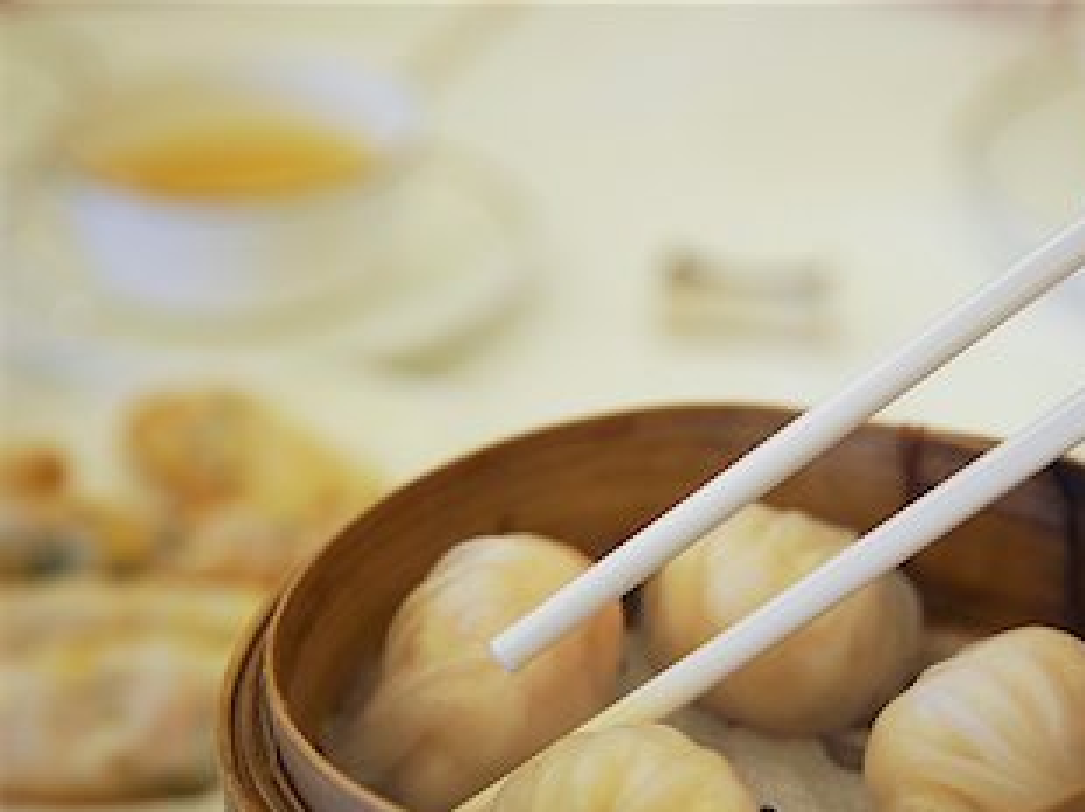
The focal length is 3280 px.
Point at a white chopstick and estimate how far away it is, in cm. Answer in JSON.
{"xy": [978, 481], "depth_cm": 47.6}
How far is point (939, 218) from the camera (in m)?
0.954
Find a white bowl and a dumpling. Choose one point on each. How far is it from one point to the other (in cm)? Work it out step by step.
White bowl: pixel (236, 215), depth ≈ 88.1 cm
Dumpling: pixel (460, 680), depth ≈ 50.5 cm
Difference across the image ≈ 14.3 cm
Depth difference = 88.1 - 50.5 = 37.6 cm
Total distance = √(difference across the image² + depth difference²) = √(14.3² + 37.6²) = 40.2 cm
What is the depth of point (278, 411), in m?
0.827
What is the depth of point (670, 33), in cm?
109.3
